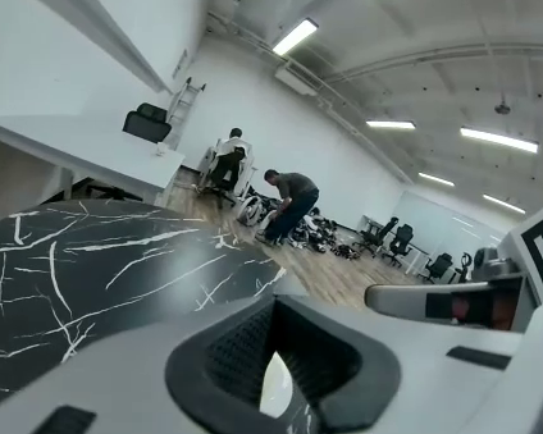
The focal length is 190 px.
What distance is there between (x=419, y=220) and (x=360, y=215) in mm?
1928

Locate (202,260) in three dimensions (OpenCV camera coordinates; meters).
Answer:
(-0.180, 0.116, 0.491)

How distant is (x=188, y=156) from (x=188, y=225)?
393.3 centimetres

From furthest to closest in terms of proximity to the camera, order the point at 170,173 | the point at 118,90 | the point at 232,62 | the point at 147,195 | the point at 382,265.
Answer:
the point at 382,265, the point at 232,62, the point at 118,90, the point at 170,173, the point at 147,195

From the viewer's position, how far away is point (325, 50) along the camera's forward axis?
286.1 centimetres

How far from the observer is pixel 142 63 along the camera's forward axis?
1572mm

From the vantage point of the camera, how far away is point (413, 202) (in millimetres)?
5532

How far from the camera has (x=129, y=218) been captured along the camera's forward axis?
479 millimetres

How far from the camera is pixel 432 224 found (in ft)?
16.340

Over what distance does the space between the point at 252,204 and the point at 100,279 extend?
261.6cm

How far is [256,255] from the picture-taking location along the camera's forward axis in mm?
653

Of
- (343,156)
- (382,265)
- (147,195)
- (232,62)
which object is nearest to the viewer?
(147,195)

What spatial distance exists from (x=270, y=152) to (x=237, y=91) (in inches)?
63.83

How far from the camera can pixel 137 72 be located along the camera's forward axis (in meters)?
1.643

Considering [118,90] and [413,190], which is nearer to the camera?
[118,90]

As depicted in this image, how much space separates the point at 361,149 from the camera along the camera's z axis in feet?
17.157

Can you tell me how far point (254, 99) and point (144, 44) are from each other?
300.2 cm

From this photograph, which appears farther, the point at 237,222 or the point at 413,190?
the point at 413,190

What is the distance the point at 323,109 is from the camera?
435.7 cm

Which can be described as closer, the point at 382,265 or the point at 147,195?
the point at 147,195

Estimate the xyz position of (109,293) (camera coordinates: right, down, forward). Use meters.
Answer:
(-0.275, 0.136, 0.265)

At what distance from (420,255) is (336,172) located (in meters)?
3.421

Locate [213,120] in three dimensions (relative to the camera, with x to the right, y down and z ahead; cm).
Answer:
(-128.8, -210.0, 385.7)
